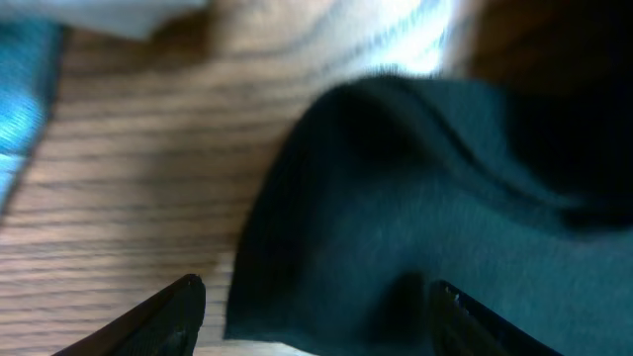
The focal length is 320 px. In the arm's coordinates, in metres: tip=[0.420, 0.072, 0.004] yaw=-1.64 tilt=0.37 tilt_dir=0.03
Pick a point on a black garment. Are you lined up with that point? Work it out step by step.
Black garment: pixel (453, 182)
Spot straight below the gripper: (315, 279)
Error right in the image ≈ 0.043 m
Error up in the image ≈ 0.033 m
Image right, in the arm's axes = (cos(yaw), sin(yaw)) = (cos(-1.64), sin(-1.64)) = (-0.069, -0.998)
Image up, in the arm's axes = (-sin(yaw), cos(yaw)) = (0.998, -0.069)
Move = error right · image right + error up · image up = 0.043 · (-0.069, -0.998) + 0.033 · (0.998, -0.069) = (0.030, -0.045) m
Target = tip + move = (0.420, 0.072) + (0.030, -0.045) = (0.450, 0.027) m
Length of the move = √(0.030² + (-0.045)²) = 0.054 m
Lined up (within 0.02 m)? 0.054 ≥ 0.02, so no
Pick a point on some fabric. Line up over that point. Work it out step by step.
Fabric: pixel (30, 38)
Spot straight below the gripper: (315, 279)
Error right in the image ≈ -0.083 m
Error up in the image ≈ 0.073 m
Image right, in the arm's axes = (cos(yaw), sin(yaw)) = (cos(-1.64), sin(-1.64)) = (-0.069, -0.998)
Image up, in the arm's axes = (-sin(yaw), cos(yaw)) = (0.998, -0.069)
Move = error right · image right + error up · image up = -0.083 · (-0.069, -0.998) + 0.073 · (0.998, -0.069) = (0.079, 0.078) m
Target = tip + move = (0.420, 0.072) + (0.079, 0.078) = (0.499, 0.150) m
Length of the move = √(0.079² + 0.078²) = 0.111 m
Already lined up (within 0.02 m)? 0.111 ≥ 0.02, so no
